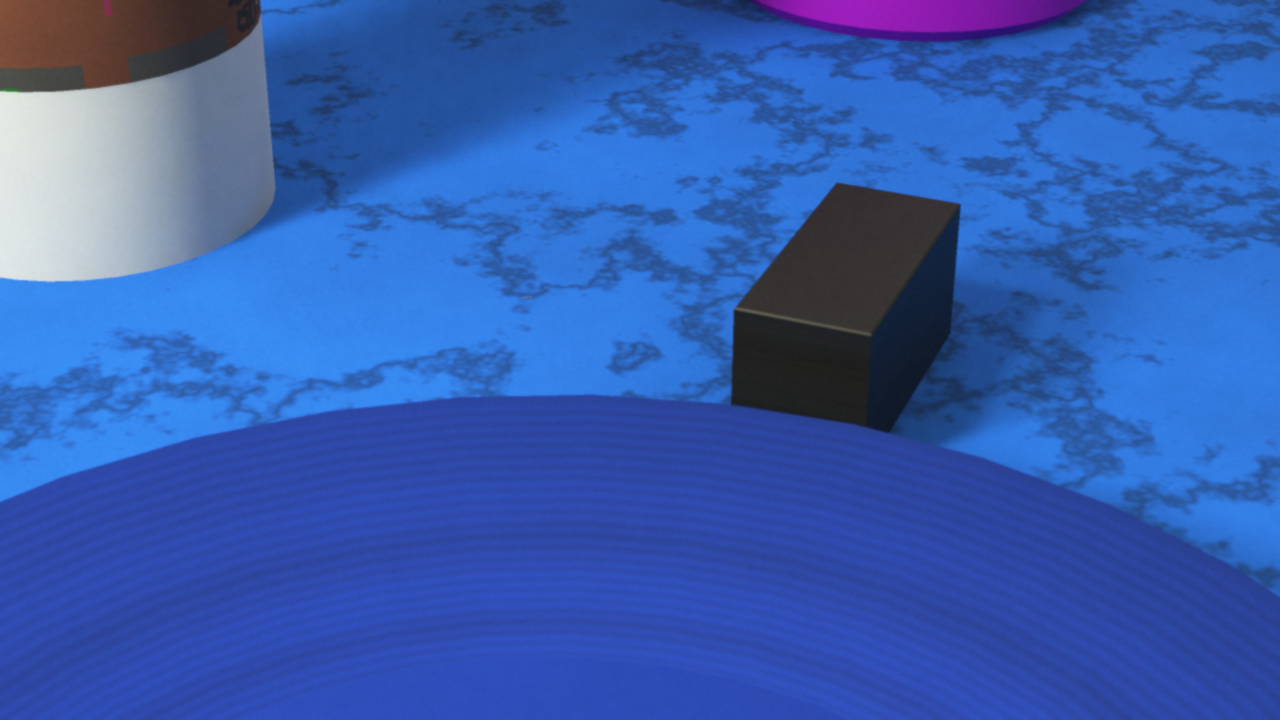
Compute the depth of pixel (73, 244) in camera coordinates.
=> Around 0.434 metres.
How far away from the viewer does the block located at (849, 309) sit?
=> Around 0.369 metres.
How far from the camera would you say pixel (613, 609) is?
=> Around 0.330 metres.
